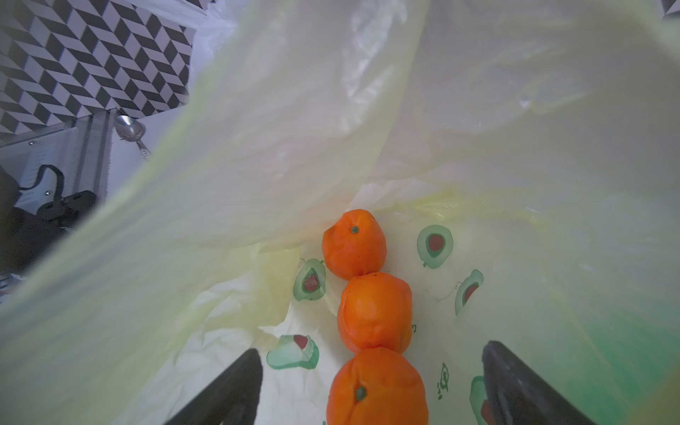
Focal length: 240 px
Input: Looking at this photo, is point (448, 281) or point (92, 29) farther from where the picture was taken?
A: point (92, 29)
B: point (448, 281)
Output: A
Input: How far does the camera sit from point (407, 339)?
A: 10 inches
B: 7 inches
Output: B
Input: distance from camera to point (313, 336)?
A: 5 inches
B: 9 inches
C: 14 inches
Output: B
Input: How much distance separates the camera from point (233, 407)?
A: 4 inches
B: 1 inch
C: 3 inches
D: 2 inches
Output: C
Input: Range to point (364, 276)?
A: 5 inches
B: 3 inches
C: 7 inches
D: 11 inches
Output: C
